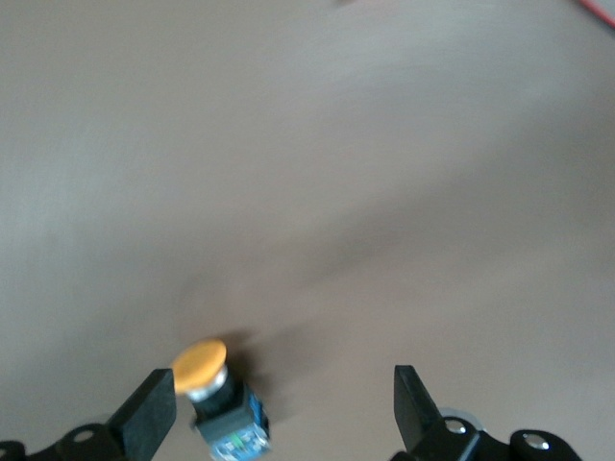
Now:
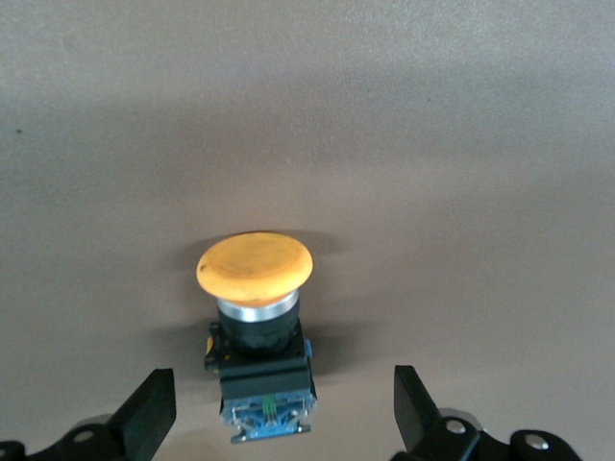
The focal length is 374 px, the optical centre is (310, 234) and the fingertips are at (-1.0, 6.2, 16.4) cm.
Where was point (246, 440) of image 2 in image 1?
out of view
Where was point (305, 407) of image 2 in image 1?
[260, 437]
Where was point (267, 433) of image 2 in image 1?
[244, 457]
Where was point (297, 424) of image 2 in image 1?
[261, 448]
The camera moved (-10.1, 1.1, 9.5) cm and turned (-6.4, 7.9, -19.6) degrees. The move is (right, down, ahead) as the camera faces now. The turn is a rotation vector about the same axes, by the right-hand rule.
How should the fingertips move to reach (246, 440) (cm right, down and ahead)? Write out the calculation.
In image 1: out of view, so can't triangulate
Estimated depth: about 15.1 cm
Right of the camera = (x - centre x) * depth / focal length = (246 - 310) * 15.1 / 374 = -2.6 cm
Down from the camera = (y - centre y) * depth / focal length = (440 - 234) * 15.1 / 374 = 8.3 cm
From the fingertips = (right, down, depth) - fingertips = (-2.6, 8.3, 15.1) - (-1.0, 6.2, 16.4) = (-1.6, 2.1, -1.3) cm
Between the fingers? no
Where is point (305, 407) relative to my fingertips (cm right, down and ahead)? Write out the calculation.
In image 1: (260, 437)
Lens distortion: small
Without the rotation = (260, 437) rotated by (6.4, -7.9, 19.6) degrees = (152, 357)
Parallax in x = 152 - 305 = -153 px
Pixels from centre = 152 - 310 = -158 px
Depth = (focal length * move right - pixels from centre * move ahead) / parallax = (374 * (-10.1) - (-158) * 9.5) / (-153) = (-3777.4 - (-1501)) / (-153) = -2276.4 / (-153) = 14.9 cm
Right of the camera = (x - centre x) * depth / focal length = (305 - 310) * 14.9 / 374 = -0.2 cm
Down from the camera = (y - centre y) * depth / focal length = (407 - 234) * 14.9 / 374 = 6.9 cm
From the fingertips = (right, down, depth) - fingertips = (-0.2, 6.9, 14.9) - (-1.0, 6.2, 16.4) = (0.8, 0.7, -1.5) cm
Between the fingers? yes
